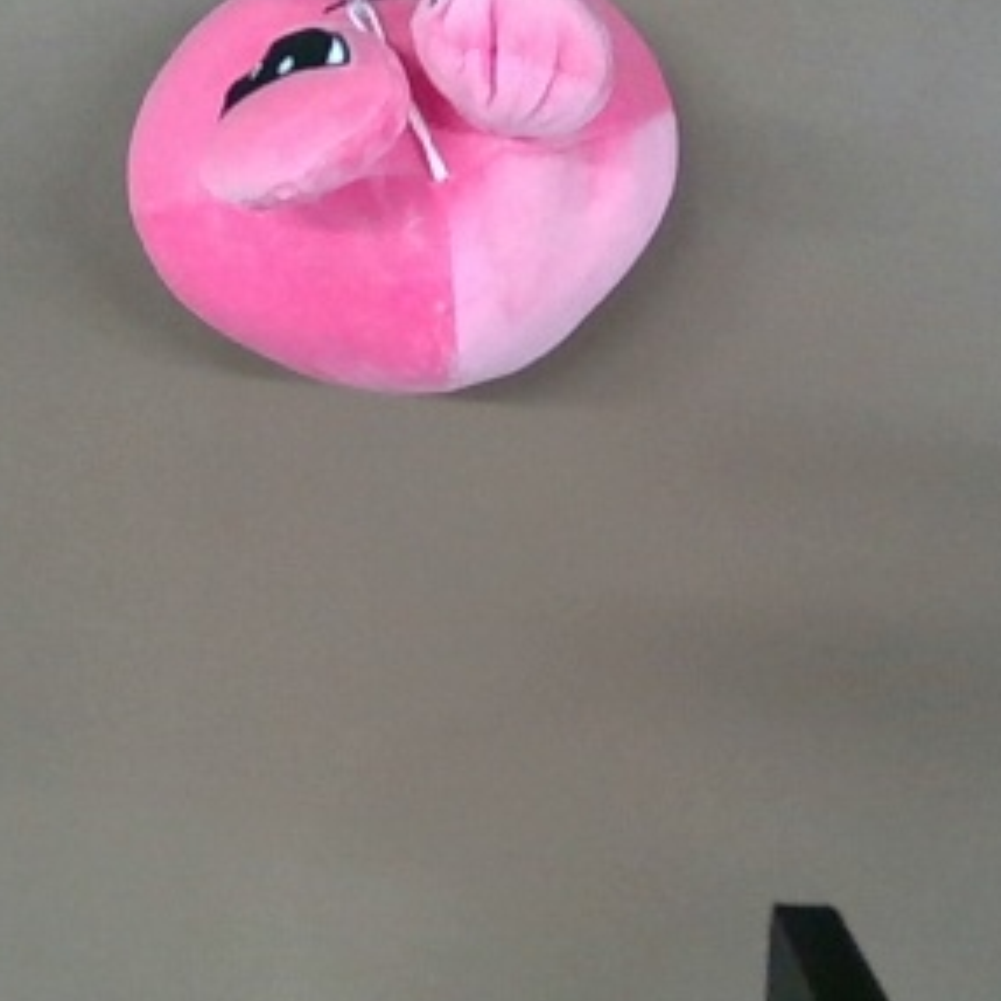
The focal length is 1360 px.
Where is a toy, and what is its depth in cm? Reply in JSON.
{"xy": [362, 229], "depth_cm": 41.1}
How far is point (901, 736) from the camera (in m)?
0.60
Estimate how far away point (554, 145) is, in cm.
40.4
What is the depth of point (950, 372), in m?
0.56
